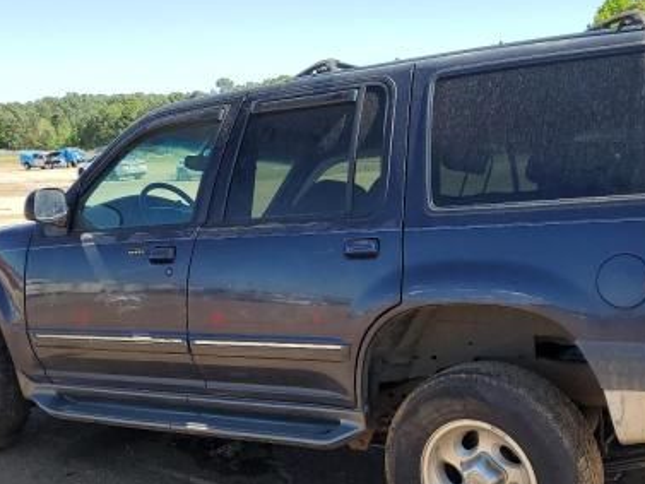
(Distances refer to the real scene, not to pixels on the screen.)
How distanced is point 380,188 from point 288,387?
97 centimetres

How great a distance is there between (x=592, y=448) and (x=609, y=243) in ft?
2.46

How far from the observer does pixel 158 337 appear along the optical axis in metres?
4.02

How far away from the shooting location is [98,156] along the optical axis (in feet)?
14.7

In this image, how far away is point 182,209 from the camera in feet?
13.4

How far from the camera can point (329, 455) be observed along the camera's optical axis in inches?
182

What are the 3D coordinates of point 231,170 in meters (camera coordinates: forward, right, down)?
(3.97, -0.42, -0.33)

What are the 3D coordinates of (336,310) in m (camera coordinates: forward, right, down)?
(3.36, 0.06, 0.28)

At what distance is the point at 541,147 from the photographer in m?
3.05

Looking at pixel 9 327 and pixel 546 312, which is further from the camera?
pixel 9 327

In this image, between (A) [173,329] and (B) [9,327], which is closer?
(A) [173,329]

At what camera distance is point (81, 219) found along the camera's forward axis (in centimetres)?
452

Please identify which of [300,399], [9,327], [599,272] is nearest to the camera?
[599,272]

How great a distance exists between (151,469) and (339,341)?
1852 mm

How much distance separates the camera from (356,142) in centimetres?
355

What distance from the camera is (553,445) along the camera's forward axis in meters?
2.83

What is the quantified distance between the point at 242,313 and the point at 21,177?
6716 centimetres

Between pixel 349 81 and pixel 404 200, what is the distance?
68cm

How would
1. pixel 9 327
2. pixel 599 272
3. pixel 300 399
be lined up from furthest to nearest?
1. pixel 9 327
2. pixel 300 399
3. pixel 599 272

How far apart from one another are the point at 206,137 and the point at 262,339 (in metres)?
1.11

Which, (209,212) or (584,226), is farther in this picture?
(209,212)

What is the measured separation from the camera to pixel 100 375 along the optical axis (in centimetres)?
441

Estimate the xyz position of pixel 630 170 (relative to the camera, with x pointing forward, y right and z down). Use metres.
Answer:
(2.82, 1.07, -0.25)
